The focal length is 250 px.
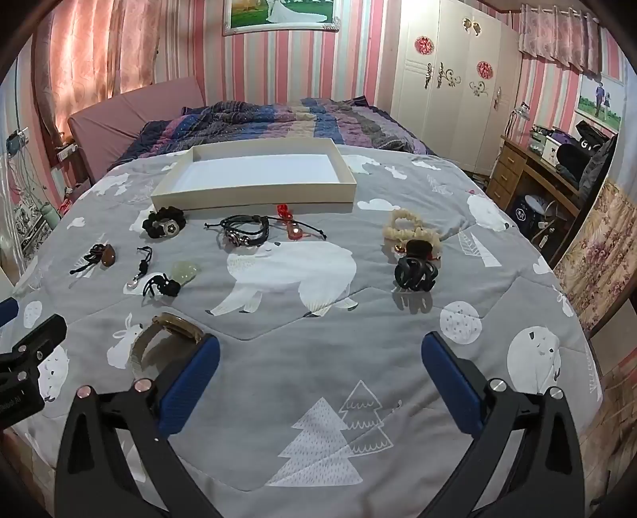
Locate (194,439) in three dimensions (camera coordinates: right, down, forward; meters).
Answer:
(-0.096, 0.137, 0.134)

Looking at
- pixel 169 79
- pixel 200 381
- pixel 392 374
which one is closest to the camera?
pixel 200 381

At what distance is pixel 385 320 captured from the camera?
9.07 inches

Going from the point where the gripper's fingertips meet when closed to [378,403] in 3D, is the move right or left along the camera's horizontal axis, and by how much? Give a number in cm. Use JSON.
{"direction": "right", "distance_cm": 4.6}

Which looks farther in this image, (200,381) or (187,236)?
(187,236)

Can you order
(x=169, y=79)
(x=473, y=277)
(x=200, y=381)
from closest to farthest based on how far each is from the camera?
(x=200, y=381) → (x=473, y=277) → (x=169, y=79)

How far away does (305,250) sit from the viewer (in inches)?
11.54

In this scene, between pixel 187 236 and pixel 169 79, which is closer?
pixel 187 236

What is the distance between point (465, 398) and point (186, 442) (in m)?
0.191

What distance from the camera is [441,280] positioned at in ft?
0.892

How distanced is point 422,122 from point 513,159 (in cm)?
104.0

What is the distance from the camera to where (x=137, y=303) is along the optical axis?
217 mm

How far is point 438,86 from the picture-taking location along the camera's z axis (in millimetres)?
1826

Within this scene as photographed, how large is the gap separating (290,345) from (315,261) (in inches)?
4.23

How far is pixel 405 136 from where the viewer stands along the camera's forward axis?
1.209m

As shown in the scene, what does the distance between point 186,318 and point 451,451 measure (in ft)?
0.891

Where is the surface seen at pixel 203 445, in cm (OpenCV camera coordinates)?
(-8.8, 13.9, 13.2)

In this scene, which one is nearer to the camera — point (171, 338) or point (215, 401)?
point (215, 401)

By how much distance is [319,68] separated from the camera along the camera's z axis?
2.220 meters

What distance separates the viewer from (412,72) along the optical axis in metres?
1.765

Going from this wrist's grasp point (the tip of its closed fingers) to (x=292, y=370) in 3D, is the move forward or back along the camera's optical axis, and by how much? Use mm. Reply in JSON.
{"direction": "forward", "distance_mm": 60}

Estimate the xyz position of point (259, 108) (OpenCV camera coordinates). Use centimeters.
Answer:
(-47.0, -120.2, 162.0)

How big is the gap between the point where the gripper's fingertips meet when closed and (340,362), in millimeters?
86

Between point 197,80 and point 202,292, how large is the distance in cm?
332.3

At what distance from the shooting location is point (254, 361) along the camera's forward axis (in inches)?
7.56

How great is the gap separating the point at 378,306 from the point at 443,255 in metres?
0.137

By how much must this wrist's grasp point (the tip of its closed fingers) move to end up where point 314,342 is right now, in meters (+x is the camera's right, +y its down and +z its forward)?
(-0.005, 0.035, 0.080)
